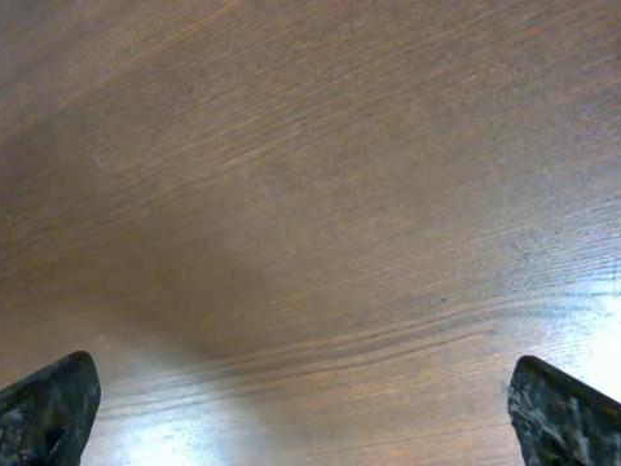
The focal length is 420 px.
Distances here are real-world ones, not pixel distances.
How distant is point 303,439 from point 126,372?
170 mm

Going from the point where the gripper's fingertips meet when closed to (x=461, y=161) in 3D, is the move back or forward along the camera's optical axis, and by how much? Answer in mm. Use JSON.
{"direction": "forward", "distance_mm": 179}

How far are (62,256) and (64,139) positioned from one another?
4.03 inches

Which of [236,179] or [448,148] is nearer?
[448,148]

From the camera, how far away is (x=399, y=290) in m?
0.304

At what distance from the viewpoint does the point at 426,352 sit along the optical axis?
0.311 meters

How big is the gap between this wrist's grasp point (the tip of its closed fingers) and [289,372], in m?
0.258

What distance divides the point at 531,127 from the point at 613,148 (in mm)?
49

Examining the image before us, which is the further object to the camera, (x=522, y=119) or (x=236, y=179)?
(x=236, y=179)

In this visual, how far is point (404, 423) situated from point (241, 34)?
313 mm

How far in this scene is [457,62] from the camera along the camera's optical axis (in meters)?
0.260

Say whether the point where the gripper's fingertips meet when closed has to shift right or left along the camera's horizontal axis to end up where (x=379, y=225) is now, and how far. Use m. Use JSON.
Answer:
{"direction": "right", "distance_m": 0.050}

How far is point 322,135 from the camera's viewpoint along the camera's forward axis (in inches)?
11.35

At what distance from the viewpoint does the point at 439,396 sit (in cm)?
31.8

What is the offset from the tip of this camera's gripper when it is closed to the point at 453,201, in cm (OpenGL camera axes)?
(9.7, 5.6, -18.6)

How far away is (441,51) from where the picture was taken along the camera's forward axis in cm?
26.0

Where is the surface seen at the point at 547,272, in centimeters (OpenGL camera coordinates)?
(15.7, -2.6, -27.9)

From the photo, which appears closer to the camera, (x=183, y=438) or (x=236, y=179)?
(x=236, y=179)

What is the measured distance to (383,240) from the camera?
0.297 meters

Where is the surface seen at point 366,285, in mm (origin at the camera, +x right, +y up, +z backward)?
(41, -38, -308)

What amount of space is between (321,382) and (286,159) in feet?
0.583

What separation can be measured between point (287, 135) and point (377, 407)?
220 millimetres

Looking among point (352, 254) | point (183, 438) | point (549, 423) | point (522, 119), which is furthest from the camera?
point (183, 438)

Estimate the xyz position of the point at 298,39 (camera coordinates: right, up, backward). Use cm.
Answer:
(-0.8, 12.8, -27.6)

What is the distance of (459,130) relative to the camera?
10.60 inches

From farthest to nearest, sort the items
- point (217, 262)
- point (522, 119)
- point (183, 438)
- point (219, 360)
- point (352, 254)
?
point (183, 438)
point (219, 360)
point (217, 262)
point (352, 254)
point (522, 119)

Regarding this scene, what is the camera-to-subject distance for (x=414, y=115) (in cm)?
27.3
